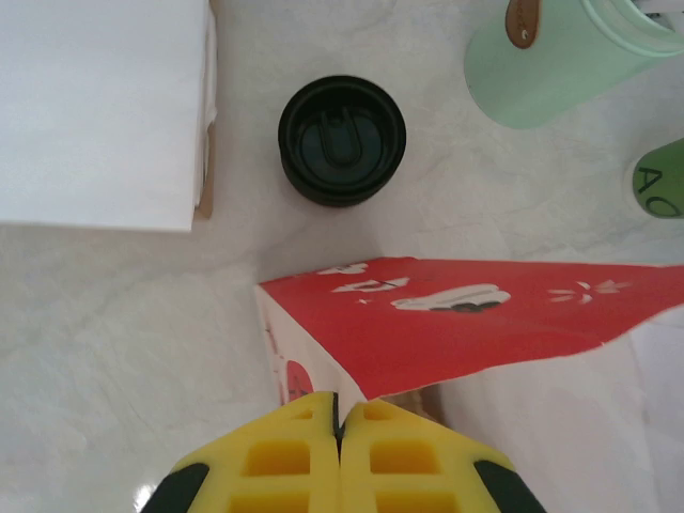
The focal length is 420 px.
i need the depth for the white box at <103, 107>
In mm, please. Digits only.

264

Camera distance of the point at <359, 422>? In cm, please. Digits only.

7.6

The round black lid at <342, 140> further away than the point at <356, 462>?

Yes.

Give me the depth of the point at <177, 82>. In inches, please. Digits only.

10.7

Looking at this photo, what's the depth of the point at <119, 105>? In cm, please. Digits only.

26.5

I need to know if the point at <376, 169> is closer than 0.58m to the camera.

Yes.

